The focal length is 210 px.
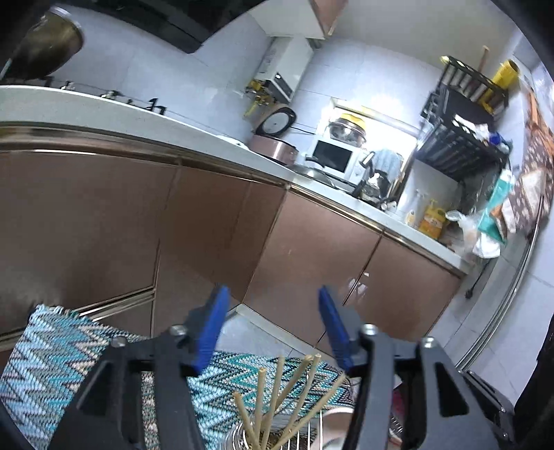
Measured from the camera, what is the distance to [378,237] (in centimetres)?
78.2

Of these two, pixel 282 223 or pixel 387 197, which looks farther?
pixel 387 197

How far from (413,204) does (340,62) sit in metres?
1.225

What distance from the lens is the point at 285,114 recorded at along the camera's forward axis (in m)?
1.259

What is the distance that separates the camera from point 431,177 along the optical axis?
107.8cm

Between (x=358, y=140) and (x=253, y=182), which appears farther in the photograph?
(x=358, y=140)

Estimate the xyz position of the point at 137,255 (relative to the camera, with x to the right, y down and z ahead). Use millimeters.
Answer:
(-285, 46, 376)

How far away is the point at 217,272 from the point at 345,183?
0.981 meters

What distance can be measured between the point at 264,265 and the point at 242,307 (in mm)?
286

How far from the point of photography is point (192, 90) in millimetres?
810

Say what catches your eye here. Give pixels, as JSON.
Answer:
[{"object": "zigzag mat", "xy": [52, 363]}]

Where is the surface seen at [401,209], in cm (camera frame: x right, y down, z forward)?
(82.2, -15.4, 118.8)

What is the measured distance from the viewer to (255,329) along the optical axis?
1.052 m

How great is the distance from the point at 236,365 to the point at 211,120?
114.7cm

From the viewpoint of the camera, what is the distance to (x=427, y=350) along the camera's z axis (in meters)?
0.064

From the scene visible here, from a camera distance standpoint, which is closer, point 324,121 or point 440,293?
point 440,293

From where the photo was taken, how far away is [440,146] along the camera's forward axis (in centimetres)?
78.0

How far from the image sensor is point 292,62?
107.4cm
